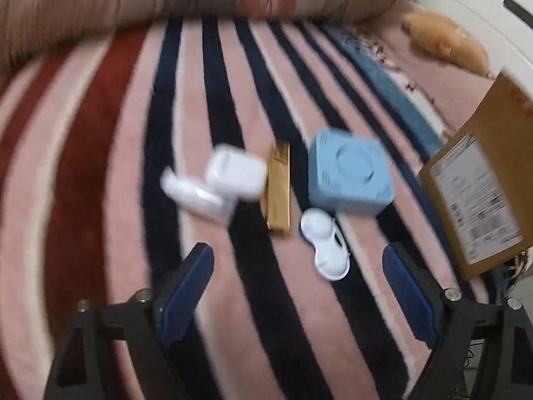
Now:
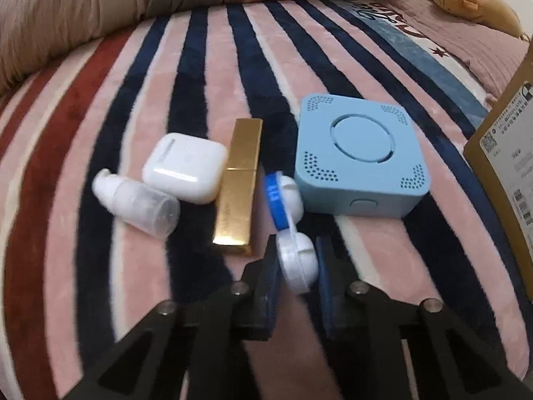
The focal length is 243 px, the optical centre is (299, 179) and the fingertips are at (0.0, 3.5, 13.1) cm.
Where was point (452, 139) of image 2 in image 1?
[411, 164]
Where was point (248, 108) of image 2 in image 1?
[271, 131]
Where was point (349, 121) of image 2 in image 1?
[347, 151]
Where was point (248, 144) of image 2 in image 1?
[282, 162]
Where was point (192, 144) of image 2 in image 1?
[243, 158]
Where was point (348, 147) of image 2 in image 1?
[347, 169]
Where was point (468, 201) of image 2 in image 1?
[419, 208]
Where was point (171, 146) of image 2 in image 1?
[228, 159]
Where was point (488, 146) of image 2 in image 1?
[436, 172]
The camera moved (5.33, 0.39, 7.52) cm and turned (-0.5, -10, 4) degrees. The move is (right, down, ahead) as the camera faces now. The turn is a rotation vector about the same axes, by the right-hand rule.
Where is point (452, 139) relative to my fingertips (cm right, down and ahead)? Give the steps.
In image 1: (411, 164)
Lens distortion: too large to triangulate
Depth ≈ 19.7 cm
Right of the camera ≈ 14.7 cm
Down from the camera ≈ -3.8 cm
Offset = (right, down, depth) - fingertips = (14.7, -3.8, 19.7) - (0.0, 3.5, 13.1) = (14.7, -7.3, 6.6) cm
Between the fingers? no
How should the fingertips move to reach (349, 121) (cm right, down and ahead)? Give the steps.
In image 1: (347, 151)
Lens distortion: small
Corrected for the turn = (347, 151) rotated by (0.5, 10, -4) degrees = (391, 142)
Shift in x = 391 - 349 = 42 px
Pixels from centre = 391 - 299 = 92 px
Depth = (focal length * move right - pixels from centre * move ahead) / shift = (243 * 5.33 - 92 * 7.52) / 42 = (1295.19 - 691.84) / 42 = 603.35 / 42 = 14.4 cm
Right of the camera ≈ 3.1 cm
Down from the camera ≈ -3.6 cm
Offset = (right, down, depth) - fingertips = (3.1, -3.6, 14.4) - (0.0, 3.5, 13.1) = (3.1, -7.1, 1.3) cm
Between the fingers? no
